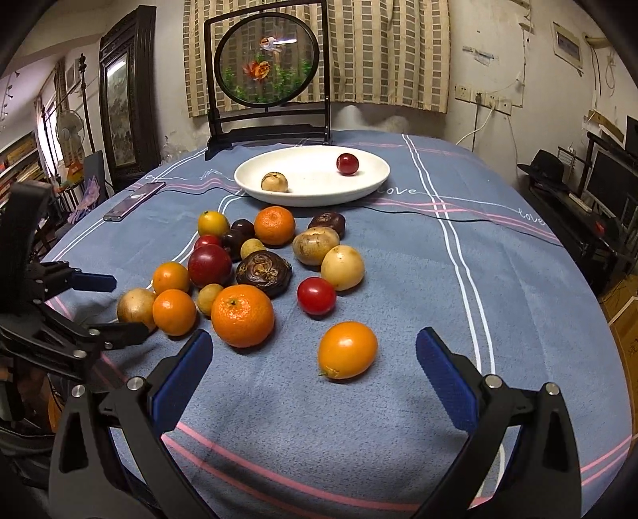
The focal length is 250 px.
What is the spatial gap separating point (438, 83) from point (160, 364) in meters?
1.24

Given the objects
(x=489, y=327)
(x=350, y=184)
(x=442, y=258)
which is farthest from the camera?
(x=350, y=184)

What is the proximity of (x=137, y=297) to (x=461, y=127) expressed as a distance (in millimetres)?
1381

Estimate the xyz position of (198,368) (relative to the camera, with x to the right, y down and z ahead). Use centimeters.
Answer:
(-5.0, 4.6, 8.9)

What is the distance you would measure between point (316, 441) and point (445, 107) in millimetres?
1204

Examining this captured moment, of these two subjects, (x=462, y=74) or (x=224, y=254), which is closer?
(x=224, y=254)

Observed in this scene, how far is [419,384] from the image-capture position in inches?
5.27

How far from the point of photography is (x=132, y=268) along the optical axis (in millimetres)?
239

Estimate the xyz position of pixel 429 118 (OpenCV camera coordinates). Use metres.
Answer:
(0.568, -0.710, 0.983)

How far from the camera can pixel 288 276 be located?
0.690 ft

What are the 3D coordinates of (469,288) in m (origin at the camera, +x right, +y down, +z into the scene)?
(0.142, 0.025, 0.195)

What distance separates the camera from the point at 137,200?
0.40m

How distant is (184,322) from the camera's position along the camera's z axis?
0.16m

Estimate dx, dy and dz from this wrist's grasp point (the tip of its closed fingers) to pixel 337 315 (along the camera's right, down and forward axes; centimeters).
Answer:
(1.6, 0.6, 5.8)

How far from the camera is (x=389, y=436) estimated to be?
0.356 ft

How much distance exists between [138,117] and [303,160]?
147.0 centimetres

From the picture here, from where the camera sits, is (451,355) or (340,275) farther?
(340,275)

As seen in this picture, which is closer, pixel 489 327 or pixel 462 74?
pixel 489 327

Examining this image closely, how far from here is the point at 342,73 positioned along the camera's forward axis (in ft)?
3.06

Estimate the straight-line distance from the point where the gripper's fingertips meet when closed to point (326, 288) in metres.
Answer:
0.06

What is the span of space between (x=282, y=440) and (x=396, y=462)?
65mm

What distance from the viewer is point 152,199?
40.3 centimetres

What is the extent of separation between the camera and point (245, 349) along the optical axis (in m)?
0.16

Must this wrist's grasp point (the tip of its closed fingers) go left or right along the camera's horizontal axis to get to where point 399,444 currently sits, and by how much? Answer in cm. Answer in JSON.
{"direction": "right", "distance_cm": 4.6}

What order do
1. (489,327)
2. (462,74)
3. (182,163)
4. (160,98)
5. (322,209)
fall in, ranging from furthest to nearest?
(160,98), (462,74), (182,163), (322,209), (489,327)

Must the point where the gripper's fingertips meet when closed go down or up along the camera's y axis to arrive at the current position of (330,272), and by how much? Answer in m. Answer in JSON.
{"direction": "up", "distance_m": 0.027}
